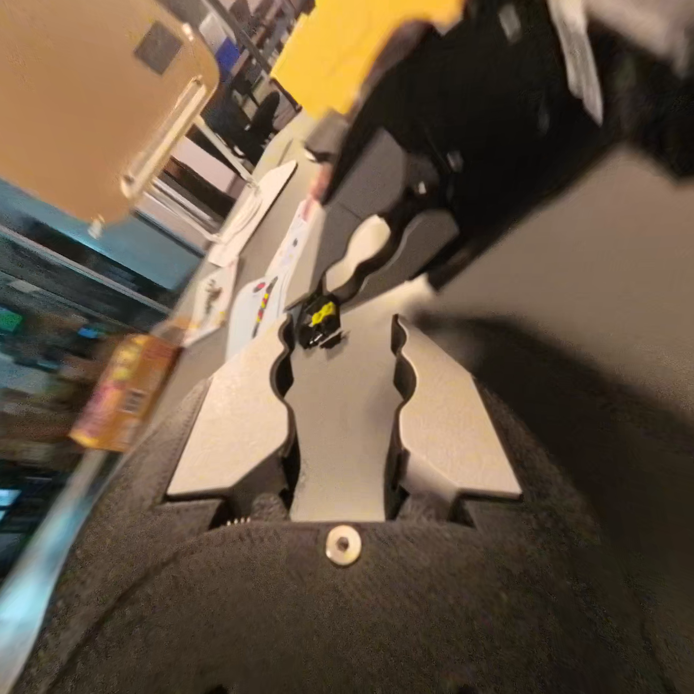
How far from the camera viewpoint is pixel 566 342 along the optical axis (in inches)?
4.97

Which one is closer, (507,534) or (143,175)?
(507,534)

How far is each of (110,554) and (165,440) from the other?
0.98 inches

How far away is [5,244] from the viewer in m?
3.16

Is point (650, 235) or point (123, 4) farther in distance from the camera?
point (123, 4)

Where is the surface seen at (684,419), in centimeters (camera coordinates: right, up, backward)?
(11.1, -2.4, -9.5)

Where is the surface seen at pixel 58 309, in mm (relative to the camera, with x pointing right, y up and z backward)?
(-3756, 487, -3789)

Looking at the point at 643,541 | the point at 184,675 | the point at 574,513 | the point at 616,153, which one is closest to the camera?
the point at 184,675

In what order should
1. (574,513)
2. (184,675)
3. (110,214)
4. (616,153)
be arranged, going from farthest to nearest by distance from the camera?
1. (110,214)
2. (616,153)
3. (574,513)
4. (184,675)

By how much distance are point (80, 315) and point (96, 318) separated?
0.18 metres

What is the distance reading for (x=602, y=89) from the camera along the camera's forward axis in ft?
0.28

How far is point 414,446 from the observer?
0.235 feet

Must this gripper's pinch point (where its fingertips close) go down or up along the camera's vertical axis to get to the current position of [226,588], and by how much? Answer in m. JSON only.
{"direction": "down", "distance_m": 0.053}

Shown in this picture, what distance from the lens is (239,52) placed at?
73.30 inches

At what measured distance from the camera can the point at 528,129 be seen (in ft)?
0.43

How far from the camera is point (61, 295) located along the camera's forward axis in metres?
3.72

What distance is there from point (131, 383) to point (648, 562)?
0.50 meters

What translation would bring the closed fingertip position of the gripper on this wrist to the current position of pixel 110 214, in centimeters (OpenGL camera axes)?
(-33.6, 17.3, -26.1)

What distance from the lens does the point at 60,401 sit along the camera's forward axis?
2125mm

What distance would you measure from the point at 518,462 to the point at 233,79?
8.757 ft

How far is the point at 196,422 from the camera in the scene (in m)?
0.08

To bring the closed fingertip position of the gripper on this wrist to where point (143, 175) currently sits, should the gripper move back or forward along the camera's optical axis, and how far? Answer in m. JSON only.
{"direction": "forward", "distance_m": 0.265}

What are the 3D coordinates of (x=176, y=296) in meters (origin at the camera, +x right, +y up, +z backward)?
(-2.382, 0.700, -4.070)

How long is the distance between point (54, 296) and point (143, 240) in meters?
1.31

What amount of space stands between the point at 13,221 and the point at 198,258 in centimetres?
189.1

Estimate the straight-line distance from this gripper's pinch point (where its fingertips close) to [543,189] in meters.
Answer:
0.14

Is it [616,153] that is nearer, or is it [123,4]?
[616,153]
